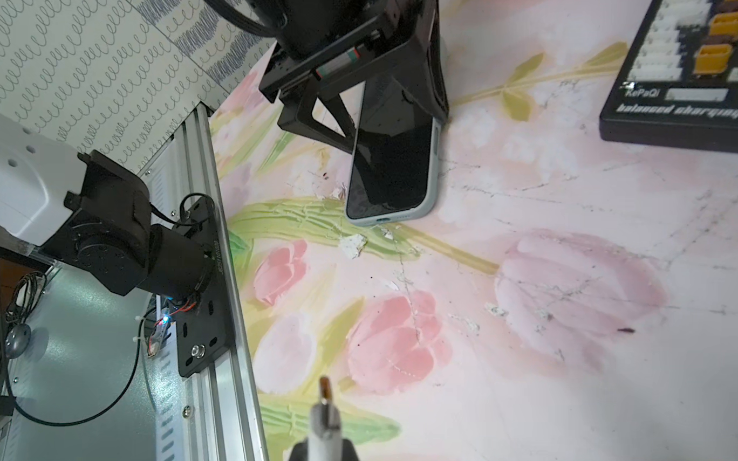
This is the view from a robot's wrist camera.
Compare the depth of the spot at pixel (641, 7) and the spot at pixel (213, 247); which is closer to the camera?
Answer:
the spot at pixel (641, 7)
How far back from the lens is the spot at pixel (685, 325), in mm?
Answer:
178 mm
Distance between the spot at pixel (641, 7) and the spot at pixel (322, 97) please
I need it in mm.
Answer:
199 mm
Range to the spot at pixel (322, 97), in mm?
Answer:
247 mm
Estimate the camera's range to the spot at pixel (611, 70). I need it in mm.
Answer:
246 mm
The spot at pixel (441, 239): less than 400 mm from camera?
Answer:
yes
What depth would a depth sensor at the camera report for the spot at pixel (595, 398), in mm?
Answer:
181 mm
